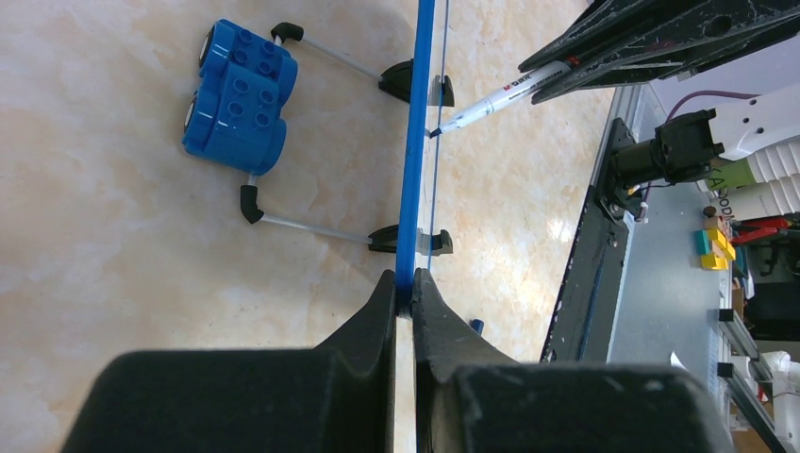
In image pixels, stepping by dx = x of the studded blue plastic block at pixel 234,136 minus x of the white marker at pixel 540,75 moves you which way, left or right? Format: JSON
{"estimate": "left"}
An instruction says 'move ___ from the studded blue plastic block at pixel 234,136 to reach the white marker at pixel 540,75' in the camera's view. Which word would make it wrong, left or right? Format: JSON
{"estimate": "left"}
